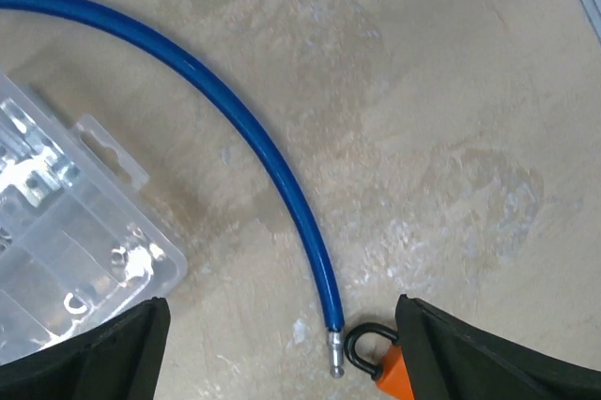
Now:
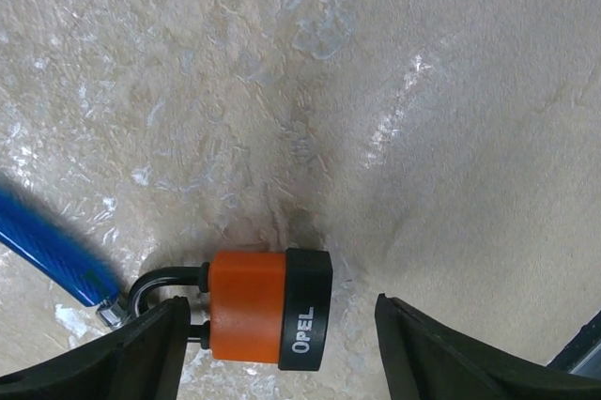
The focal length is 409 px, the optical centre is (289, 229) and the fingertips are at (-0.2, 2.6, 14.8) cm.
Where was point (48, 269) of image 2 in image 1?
[319, 280]
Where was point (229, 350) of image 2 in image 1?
[389, 388]
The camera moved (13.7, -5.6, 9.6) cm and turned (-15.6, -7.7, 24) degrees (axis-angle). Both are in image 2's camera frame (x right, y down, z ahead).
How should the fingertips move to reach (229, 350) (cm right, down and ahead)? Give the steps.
Match in image 1: (389, 388)
Lens distortion: small
Without the rotation = (389, 388) rotated by (15.6, 7.7, -24) degrees = (476, 213)
Parallax in x = 476 - 229 = 247 px
Pixels from centre = 476 - 289 = 187 px
Depth = (focal length × move right - pixels from centre × move ahead) / parallax = (409 × 13.7 - 187 × 9.6) / 247 = (5603.3 - 1795.2) / 247 = 3808.1 / 247 = 15.4 cm
Right of the camera = (x - centre x) × depth / focal length = (229 - 289) × 15.4 / 409 = -2.3 cm
Down from the camera = (y - centre y) × depth / focal length = (350 - 229) × 15.4 / 409 = 4.6 cm
From the fingertips = (right, down, depth) - fingertips = (-2.3, 4.6, 15.4) - (-0.2, 2.6, 14.8) = (-2.1, 2.0, 0.6) cm
Is that point where the fingertips would close? maybe
